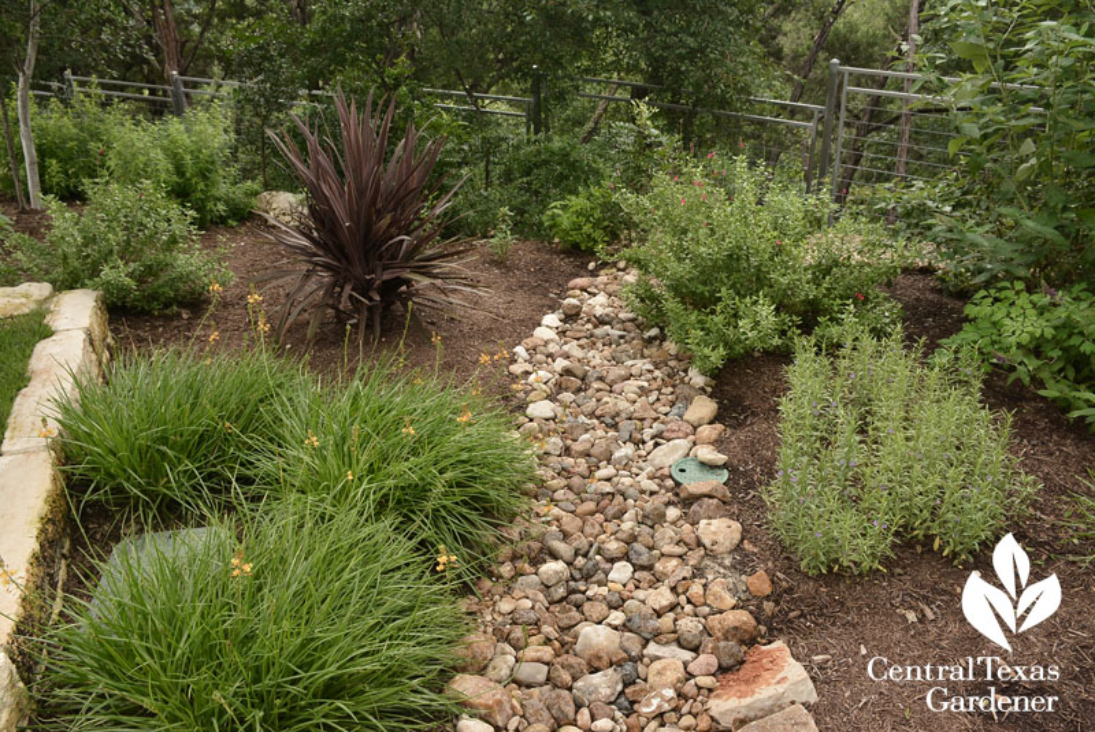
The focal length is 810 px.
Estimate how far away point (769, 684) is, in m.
2.54
